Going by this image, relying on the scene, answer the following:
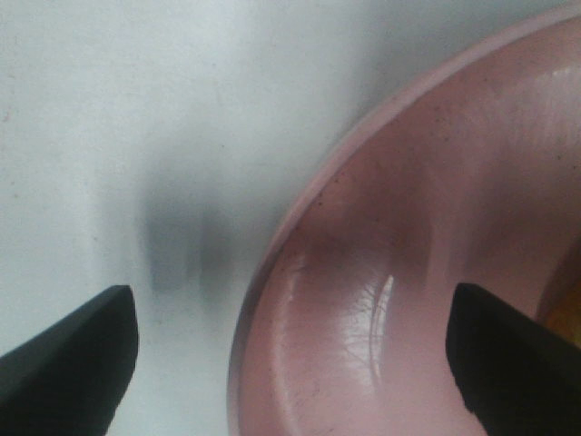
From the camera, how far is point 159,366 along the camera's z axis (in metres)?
0.150

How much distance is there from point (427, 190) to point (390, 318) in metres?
0.042

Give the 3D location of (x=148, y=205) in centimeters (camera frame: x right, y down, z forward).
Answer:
(-4.3, 0.2, 13.6)

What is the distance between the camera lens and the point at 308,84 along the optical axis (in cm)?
13.0

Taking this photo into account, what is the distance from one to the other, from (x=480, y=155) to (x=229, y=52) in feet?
0.251

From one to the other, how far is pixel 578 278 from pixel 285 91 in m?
0.107

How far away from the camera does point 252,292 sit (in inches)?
5.52

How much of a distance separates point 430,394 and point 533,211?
68 millimetres

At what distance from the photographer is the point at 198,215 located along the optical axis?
13.8 centimetres

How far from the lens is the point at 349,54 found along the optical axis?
129 millimetres

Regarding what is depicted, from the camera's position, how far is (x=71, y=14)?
12.1 cm

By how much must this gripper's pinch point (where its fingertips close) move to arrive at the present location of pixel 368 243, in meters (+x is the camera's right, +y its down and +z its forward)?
(0.023, -0.018, 0.014)

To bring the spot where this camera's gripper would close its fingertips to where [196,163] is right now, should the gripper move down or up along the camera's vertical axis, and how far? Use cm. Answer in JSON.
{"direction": "up", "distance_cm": 4.2}

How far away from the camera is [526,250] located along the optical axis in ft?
0.453

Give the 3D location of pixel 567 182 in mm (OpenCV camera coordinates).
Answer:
(80, -5, 133)

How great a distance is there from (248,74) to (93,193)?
2.25 inches

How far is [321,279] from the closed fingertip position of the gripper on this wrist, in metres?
0.020

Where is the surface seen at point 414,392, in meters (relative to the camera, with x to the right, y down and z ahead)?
(0.040, 0.063, 0.150)

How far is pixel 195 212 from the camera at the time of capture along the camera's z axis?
0.451ft

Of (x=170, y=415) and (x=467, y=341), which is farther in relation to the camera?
(x=170, y=415)

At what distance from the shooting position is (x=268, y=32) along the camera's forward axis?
12.6cm

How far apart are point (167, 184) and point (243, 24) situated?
0.166ft

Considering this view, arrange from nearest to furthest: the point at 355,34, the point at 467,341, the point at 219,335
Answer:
the point at 467,341 → the point at 355,34 → the point at 219,335

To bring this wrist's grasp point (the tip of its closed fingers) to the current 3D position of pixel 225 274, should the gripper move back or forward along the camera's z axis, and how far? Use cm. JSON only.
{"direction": "forward", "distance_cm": 2.3}

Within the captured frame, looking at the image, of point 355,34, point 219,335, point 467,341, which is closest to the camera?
point 467,341

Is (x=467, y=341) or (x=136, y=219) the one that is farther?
(x=136, y=219)
